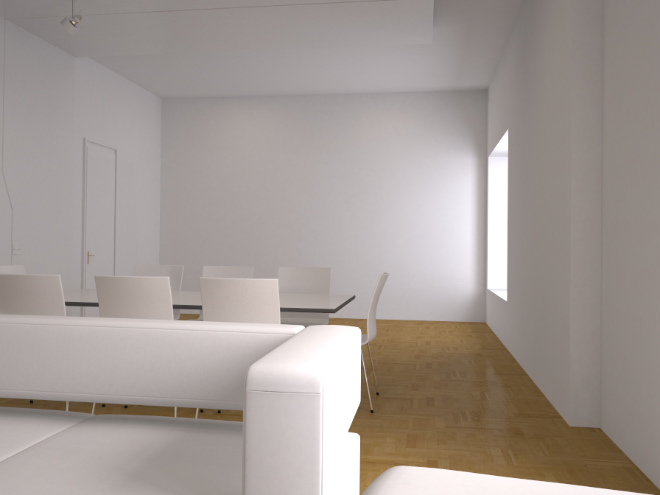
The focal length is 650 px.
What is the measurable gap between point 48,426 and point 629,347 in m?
2.90

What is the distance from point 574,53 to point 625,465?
2.47 metres

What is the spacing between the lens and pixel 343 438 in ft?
5.65

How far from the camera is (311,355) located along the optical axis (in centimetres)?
158

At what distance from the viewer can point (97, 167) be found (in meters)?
8.51

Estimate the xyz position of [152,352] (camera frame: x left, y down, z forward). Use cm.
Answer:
(58, 34, 212)

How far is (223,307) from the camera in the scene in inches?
151

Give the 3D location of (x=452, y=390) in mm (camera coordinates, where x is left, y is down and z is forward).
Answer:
(-961, 1117, 5157)

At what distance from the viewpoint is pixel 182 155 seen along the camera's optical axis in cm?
1055

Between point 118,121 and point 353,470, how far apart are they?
813 cm

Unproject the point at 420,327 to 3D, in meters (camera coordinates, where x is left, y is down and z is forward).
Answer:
(-1.27, 1.11, 9.13)

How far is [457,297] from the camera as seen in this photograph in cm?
992

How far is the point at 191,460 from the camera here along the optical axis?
1.80 metres

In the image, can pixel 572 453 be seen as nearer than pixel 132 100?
Yes

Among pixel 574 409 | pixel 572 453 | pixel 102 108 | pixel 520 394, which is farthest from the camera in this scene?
pixel 102 108

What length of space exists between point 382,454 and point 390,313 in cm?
657

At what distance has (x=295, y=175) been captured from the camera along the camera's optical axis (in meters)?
10.3

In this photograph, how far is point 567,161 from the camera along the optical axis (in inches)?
168

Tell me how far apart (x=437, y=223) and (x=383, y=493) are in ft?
30.8

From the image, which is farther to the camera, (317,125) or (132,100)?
(317,125)

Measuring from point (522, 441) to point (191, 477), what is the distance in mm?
2647

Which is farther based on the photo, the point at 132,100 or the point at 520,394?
the point at 132,100

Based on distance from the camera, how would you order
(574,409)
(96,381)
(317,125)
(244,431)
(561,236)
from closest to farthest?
(244,431) < (96,381) < (574,409) < (561,236) < (317,125)
